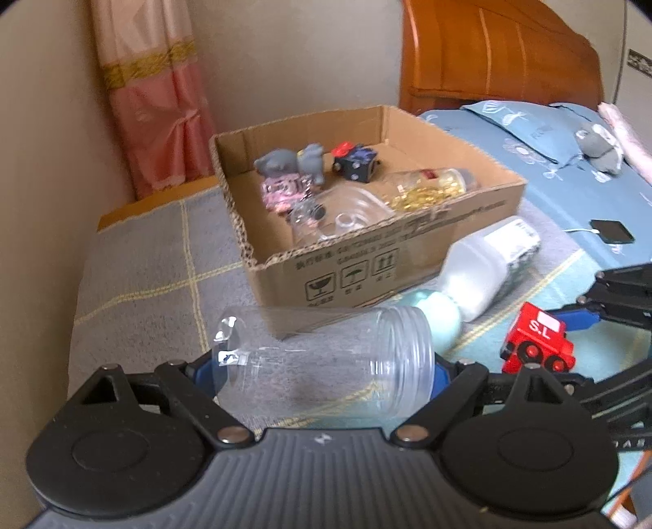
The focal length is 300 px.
1. Locate the mint green case with one point.
440,321
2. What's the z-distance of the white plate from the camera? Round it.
The camera can't see the white plate from here.
3. Check whether the camera can see a cardboard box. Yes or no?
Yes
